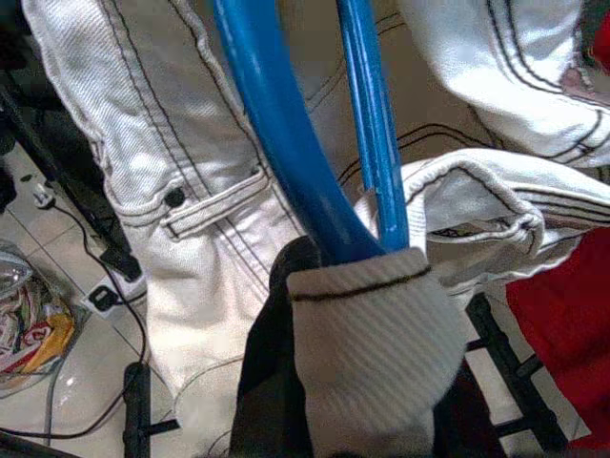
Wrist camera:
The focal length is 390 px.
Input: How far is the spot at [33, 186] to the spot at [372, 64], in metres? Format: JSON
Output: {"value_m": 1.247}
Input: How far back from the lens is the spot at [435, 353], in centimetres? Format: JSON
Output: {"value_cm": 6.1}
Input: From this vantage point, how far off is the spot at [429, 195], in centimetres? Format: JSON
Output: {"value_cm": 8.3}
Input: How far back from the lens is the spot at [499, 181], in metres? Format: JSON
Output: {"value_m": 0.088}
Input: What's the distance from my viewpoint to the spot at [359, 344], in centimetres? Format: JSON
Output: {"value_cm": 6.0}
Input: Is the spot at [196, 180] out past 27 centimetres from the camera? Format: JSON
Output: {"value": false}
